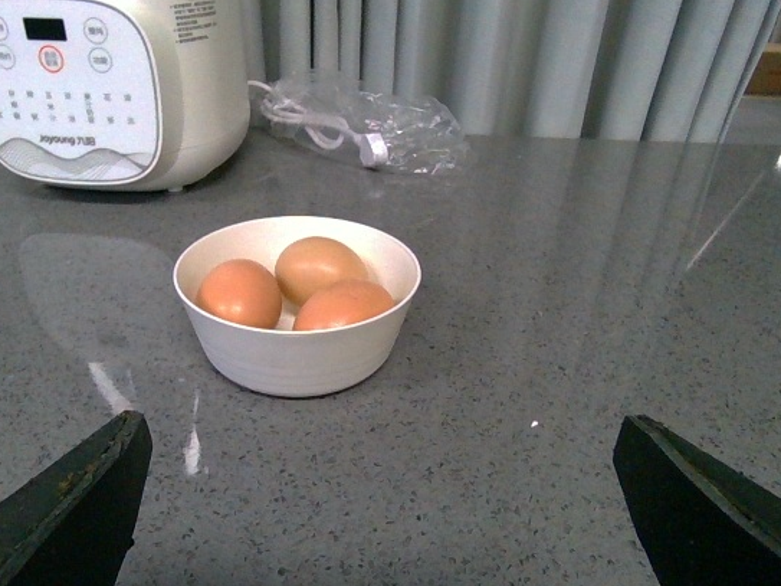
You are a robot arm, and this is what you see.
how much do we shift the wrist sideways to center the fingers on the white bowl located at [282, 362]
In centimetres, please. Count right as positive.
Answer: -2.7
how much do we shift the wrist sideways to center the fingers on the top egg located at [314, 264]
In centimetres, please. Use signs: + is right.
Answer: -1.5
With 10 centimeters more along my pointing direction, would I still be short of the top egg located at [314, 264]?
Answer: yep
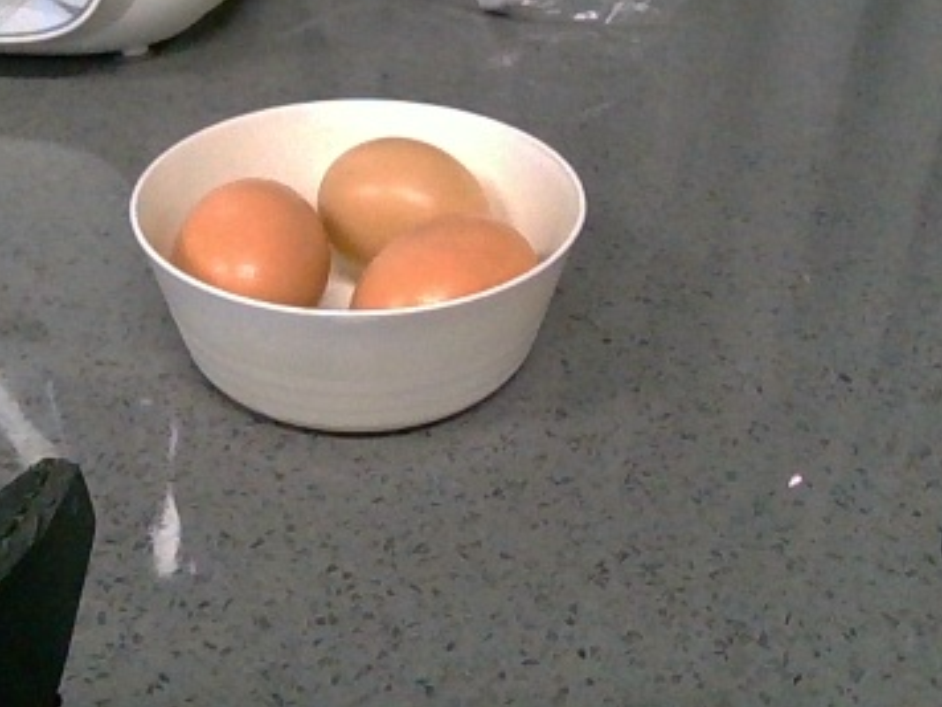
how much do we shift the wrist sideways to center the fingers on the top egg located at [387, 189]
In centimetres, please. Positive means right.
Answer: -1.6
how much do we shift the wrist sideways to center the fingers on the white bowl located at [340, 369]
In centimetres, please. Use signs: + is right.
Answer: -2.5
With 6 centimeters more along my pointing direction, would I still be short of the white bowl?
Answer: yep
